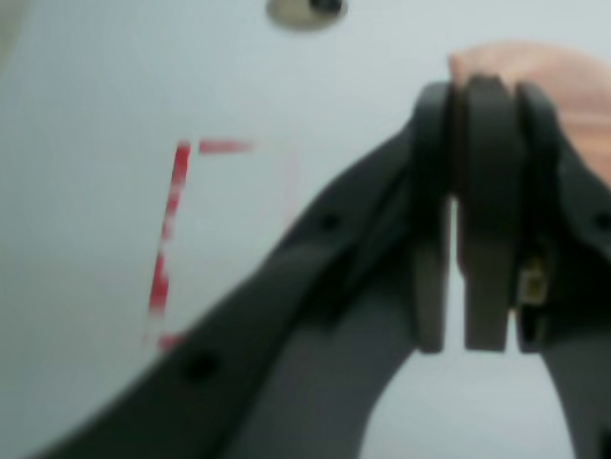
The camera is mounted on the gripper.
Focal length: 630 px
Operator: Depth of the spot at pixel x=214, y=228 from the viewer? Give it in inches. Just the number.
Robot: 17.4
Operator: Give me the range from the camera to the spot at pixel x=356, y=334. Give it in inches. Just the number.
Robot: 3.4
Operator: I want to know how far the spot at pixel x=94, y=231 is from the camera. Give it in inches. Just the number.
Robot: 18.1
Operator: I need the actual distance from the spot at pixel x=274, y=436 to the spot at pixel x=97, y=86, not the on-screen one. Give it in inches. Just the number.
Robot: 19.7
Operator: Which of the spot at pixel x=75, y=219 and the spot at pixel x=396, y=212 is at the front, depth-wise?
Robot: spot at pixel x=396, y=212
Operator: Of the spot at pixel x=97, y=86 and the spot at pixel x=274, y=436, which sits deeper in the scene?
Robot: spot at pixel x=97, y=86
